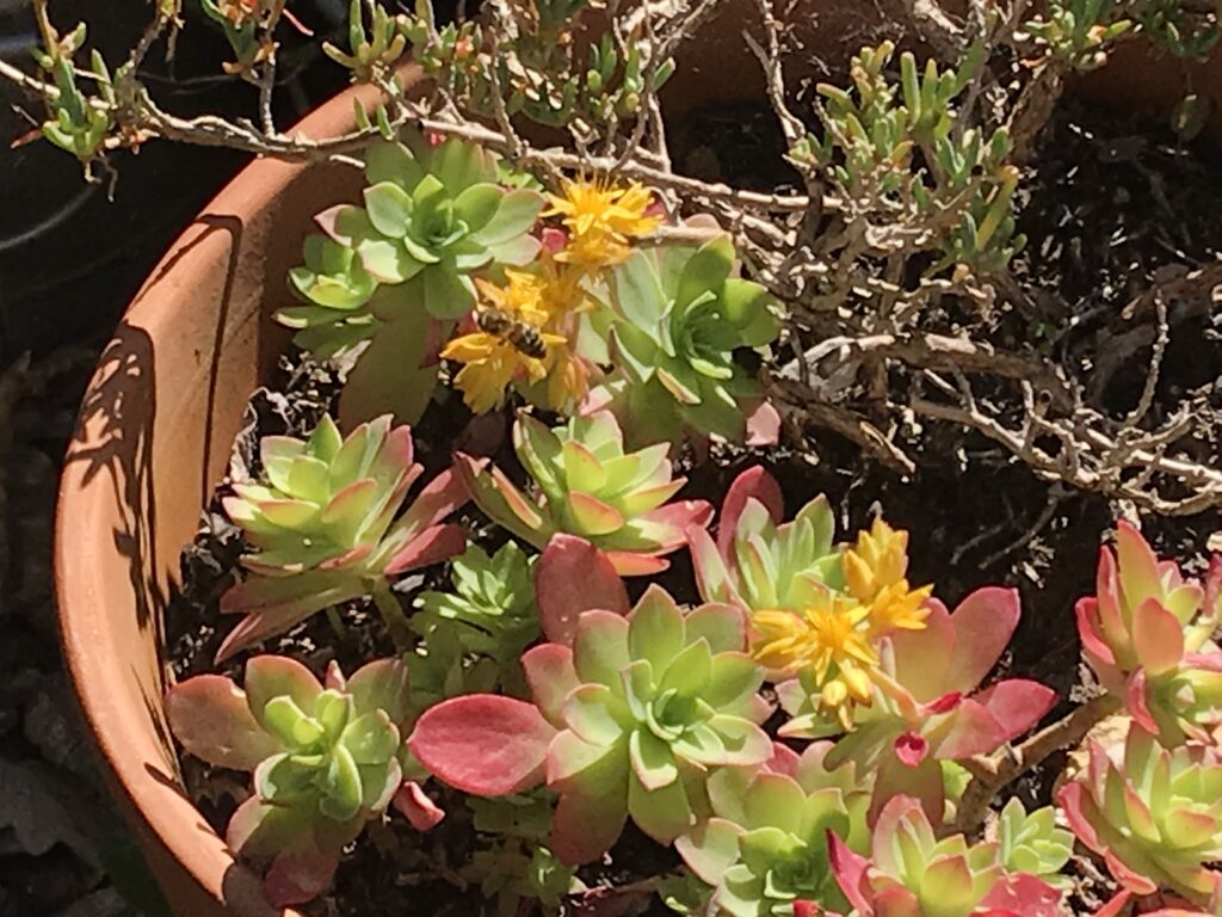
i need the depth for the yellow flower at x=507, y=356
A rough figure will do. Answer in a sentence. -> The camera is 394 millimetres from the yellow flower at x=507, y=356.
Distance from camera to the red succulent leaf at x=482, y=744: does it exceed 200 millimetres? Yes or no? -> yes
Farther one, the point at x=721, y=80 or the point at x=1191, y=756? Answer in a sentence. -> The point at x=721, y=80 is further away.
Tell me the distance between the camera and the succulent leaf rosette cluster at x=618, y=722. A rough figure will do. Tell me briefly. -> Estimated at 369 millimetres.
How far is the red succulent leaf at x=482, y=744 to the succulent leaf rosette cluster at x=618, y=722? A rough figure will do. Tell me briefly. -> Estimated: 21 millimetres.
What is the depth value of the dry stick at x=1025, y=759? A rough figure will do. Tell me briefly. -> Roughly 382 millimetres.
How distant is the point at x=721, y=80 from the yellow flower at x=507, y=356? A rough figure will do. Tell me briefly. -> Just about 139 millimetres.
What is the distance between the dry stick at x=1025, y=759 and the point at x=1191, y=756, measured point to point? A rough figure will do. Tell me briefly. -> roughly 28 millimetres
